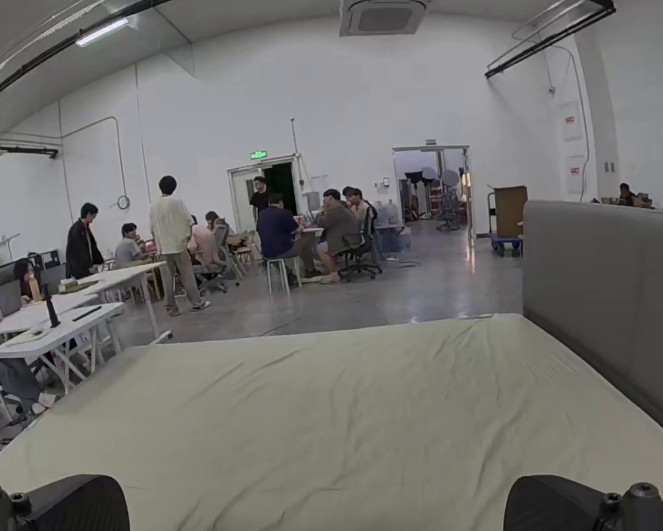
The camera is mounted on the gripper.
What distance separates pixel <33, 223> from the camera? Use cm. Depth: 716.2 cm.
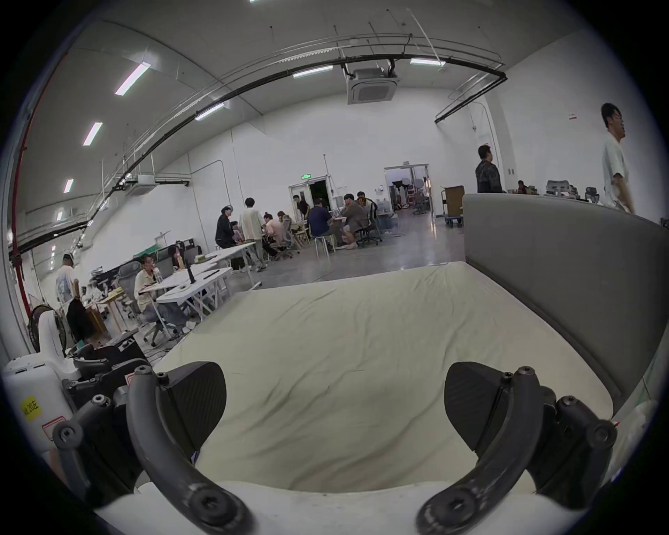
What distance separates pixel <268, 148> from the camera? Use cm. Depth: 647.2 cm.
